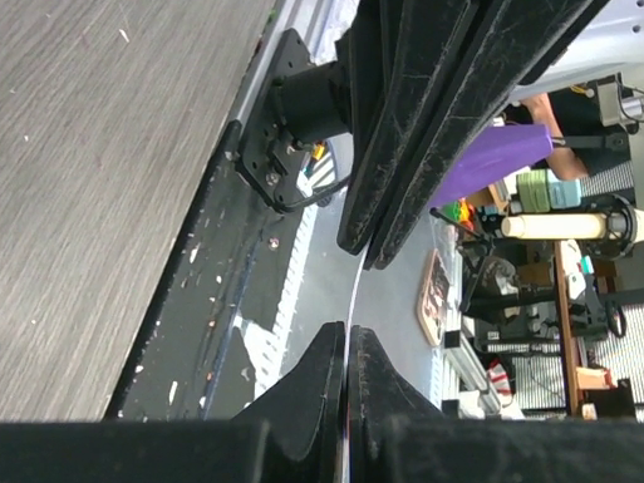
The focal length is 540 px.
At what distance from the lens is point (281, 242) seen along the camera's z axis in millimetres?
473

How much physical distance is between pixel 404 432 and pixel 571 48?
1.455ft

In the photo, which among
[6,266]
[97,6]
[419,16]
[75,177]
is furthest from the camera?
[97,6]

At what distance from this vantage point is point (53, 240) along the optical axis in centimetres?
28.7

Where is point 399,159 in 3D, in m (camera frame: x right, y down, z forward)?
(0.018, -0.018, 0.124)

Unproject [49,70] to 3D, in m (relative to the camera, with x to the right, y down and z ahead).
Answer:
(-0.147, -0.092, 0.304)

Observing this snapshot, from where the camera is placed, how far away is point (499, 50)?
0.114m

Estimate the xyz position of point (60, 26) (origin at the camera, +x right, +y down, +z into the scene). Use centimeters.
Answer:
(-14.6, -12.0, 31.7)

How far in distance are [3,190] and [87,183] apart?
49mm

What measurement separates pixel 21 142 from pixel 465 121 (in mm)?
246

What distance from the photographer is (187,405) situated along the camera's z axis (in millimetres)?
344

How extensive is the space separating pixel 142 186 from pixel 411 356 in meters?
0.448

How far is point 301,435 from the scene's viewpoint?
3.9 cm

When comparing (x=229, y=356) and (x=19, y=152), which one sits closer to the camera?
(x=19, y=152)

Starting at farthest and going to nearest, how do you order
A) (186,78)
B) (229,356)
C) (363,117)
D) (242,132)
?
(242,132), (186,78), (229,356), (363,117)

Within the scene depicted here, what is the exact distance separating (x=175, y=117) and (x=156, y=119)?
20 millimetres

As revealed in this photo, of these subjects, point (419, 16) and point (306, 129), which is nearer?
point (419, 16)

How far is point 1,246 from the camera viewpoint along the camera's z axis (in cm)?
26.2

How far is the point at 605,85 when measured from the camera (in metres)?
0.945

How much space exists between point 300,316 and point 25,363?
0.814 ft

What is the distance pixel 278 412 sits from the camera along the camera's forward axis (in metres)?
0.083

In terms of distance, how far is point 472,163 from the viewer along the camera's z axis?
801 mm

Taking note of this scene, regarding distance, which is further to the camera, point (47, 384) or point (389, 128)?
point (47, 384)
